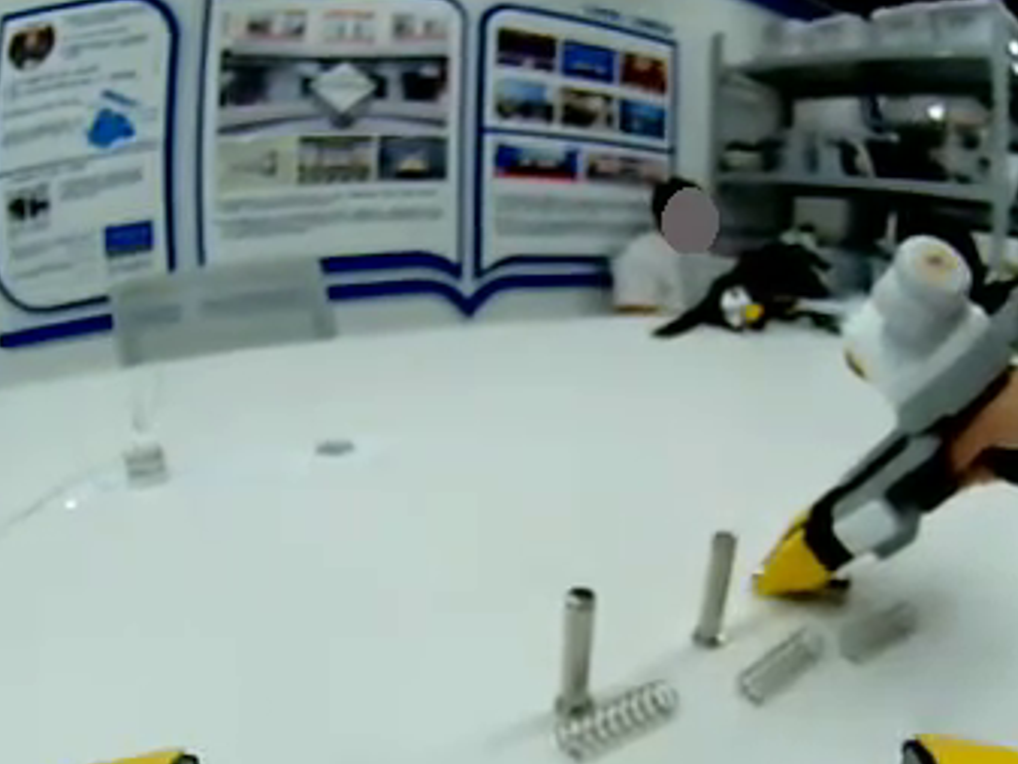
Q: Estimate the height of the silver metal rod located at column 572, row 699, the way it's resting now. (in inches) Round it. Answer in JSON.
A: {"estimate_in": 2}
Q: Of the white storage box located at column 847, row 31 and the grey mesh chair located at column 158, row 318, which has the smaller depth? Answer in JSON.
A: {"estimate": "grey mesh chair"}
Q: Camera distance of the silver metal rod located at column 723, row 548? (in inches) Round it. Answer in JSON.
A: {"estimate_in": 11}
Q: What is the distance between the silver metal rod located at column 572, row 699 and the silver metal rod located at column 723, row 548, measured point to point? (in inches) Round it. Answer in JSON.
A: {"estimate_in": 4}
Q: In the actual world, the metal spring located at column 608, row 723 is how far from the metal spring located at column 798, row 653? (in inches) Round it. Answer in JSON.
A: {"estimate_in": 4}
